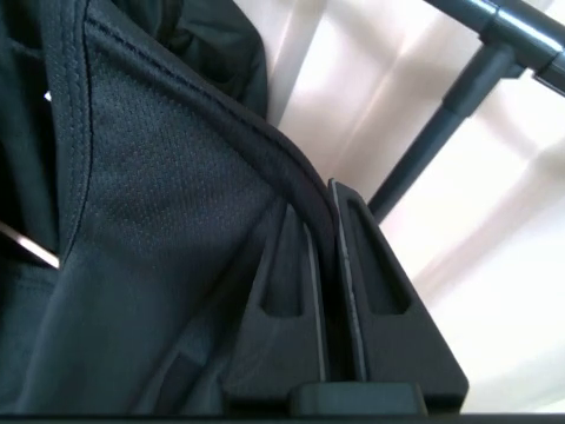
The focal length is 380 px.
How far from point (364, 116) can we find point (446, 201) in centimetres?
16.8

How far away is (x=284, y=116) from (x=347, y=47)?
0.461 ft

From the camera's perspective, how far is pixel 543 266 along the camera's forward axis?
0.493 m

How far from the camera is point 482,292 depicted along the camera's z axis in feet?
1.872

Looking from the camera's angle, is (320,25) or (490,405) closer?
(320,25)

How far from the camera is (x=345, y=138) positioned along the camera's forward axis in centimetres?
53.4

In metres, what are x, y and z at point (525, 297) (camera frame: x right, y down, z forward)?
(0.346, 0.121, 0.529)

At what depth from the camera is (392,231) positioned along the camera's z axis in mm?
606

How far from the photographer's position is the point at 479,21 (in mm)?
210

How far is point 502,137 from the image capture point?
1.440 feet

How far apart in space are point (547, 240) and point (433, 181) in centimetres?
15.9

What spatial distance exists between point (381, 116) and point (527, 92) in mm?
163

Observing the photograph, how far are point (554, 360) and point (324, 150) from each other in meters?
0.463

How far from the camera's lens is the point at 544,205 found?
0.456 meters

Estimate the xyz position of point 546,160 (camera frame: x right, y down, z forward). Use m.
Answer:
(0.306, -0.059, 0.428)

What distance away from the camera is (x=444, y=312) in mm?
632

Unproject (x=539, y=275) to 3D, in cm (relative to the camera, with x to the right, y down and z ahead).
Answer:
(34.8, 8.5, 50.2)

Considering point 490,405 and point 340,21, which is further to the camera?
point 490,405

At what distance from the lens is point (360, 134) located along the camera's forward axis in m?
0.520

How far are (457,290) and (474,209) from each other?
156 mm

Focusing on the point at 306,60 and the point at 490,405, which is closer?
the point at 306,60
